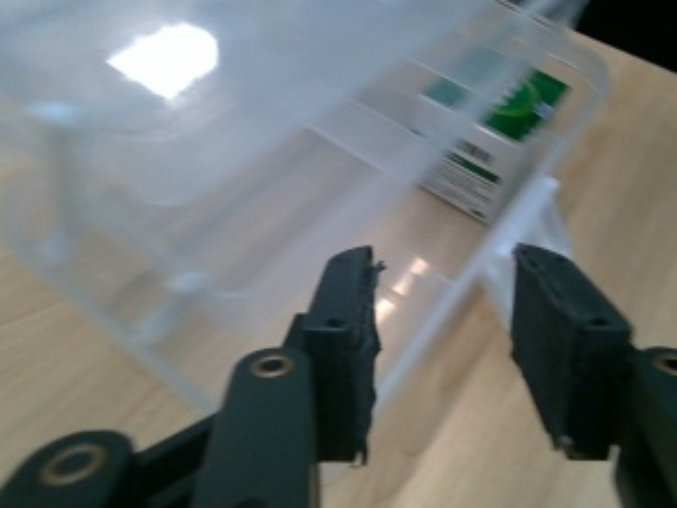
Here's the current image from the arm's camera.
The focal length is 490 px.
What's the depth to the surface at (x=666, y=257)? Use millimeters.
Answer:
Estimated at 333 mm.
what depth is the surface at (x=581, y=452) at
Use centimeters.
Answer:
Close to 7.4 cm.
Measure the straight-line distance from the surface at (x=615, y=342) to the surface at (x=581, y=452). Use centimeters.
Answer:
Straight line: 2.0 cm.
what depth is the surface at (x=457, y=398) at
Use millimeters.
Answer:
I'd say 272 mm.
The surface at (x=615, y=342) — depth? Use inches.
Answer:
Roughly 2.7 in from the viewpoint.
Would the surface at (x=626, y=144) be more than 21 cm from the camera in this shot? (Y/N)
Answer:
Y
